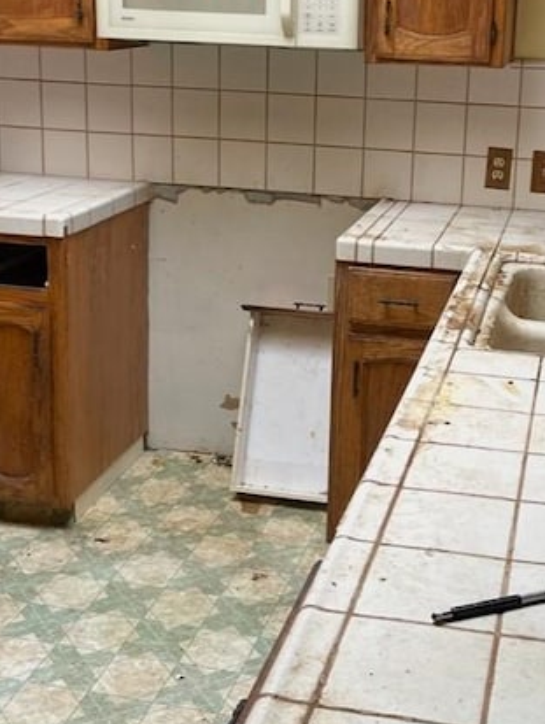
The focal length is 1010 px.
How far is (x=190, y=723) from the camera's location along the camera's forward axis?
2040mm

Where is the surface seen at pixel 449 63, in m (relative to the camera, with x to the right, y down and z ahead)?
(0.42, -0.70, 2.30)

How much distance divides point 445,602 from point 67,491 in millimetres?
1927

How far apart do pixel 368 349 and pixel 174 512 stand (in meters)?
0.84

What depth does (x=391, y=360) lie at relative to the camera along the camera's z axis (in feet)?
7.53

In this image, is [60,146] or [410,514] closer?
[410,514]

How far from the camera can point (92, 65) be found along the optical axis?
2843 mm

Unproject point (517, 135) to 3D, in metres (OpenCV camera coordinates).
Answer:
(0.64, -0.59, 2.55)

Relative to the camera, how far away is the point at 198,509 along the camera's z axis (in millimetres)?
2854

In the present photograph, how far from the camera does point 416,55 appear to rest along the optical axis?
7.61 feet

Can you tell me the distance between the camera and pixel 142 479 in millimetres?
3013

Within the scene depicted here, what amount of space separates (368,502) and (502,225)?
1.50 m

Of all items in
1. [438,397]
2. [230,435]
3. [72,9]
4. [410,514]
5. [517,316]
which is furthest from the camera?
[230,435]

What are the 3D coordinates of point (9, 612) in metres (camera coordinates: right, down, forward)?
(-0.57, 0.54, 2.40)

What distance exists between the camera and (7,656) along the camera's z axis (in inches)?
88.0

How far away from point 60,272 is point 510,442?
5.15 feet

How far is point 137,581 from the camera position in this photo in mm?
2519

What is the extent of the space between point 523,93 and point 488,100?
0.30 ft

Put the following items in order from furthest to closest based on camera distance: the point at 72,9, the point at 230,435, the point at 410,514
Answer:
1. the point at 230,435
2. the point at 72,9
3. the point at 410,514

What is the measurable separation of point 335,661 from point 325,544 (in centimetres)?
186

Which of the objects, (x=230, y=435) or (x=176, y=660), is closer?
(x=176, y=660)

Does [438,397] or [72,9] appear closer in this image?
[438,397]

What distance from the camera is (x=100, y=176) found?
2.94 meters
